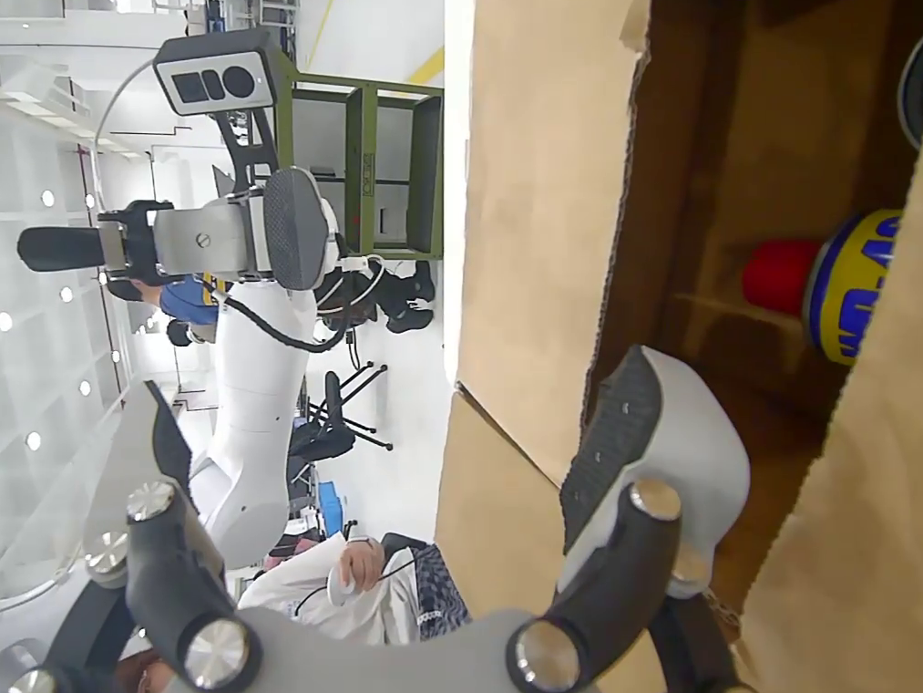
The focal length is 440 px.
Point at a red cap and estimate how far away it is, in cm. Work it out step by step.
Pixel: (774, 281)
Edges: (767, 308), (788, 239)
Span in pixels = sqrt((788 - 767)**2 + (308 - 239)**2) = 72 px
Real span ~ 3.0 cm
Distance = focal length * real span / span in pixels = 440 * 3.0 / 72 = 18.3 cm
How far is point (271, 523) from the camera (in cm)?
45.7
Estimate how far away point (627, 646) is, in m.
0.060
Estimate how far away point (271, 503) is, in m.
0.455
